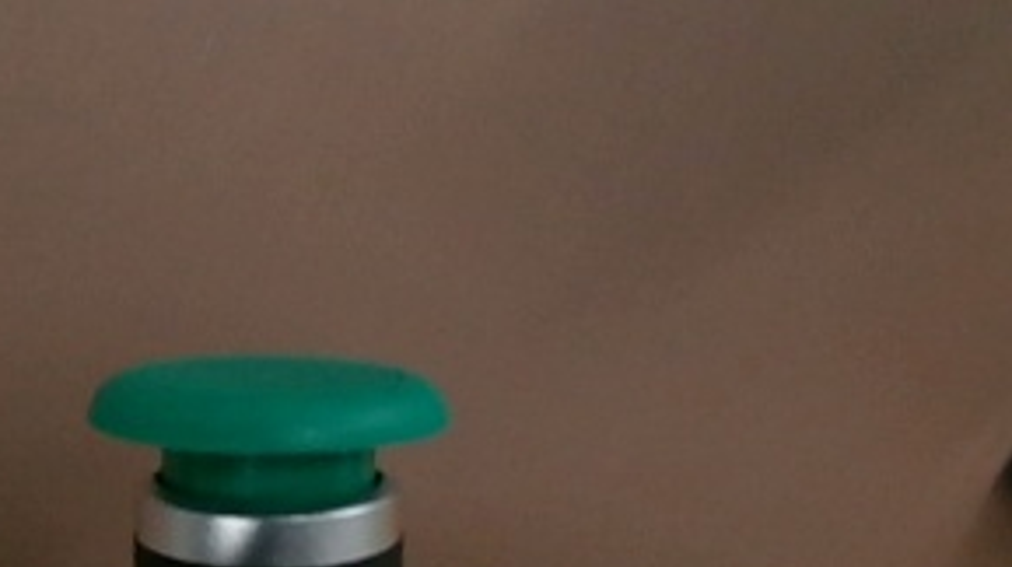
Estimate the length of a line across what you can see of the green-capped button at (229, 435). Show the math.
Actual size ≈ 3.3 cm
Edge pixels: (113, 435), (432, 435)
Size in pixels = 432 - 113 = 319 px
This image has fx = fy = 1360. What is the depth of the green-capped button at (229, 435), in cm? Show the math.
Distance from the camera = focal length * actual size / size in pixels = 1360 * 3.3 / 319 = 14.1 cm
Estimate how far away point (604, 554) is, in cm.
38.0
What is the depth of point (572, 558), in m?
0.379
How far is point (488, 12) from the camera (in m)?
0.351
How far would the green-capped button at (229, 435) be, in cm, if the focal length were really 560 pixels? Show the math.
Distance from the camera = focal length * actual size / size in pixels = 560 * 3.3 / 319 = 5.8 cm
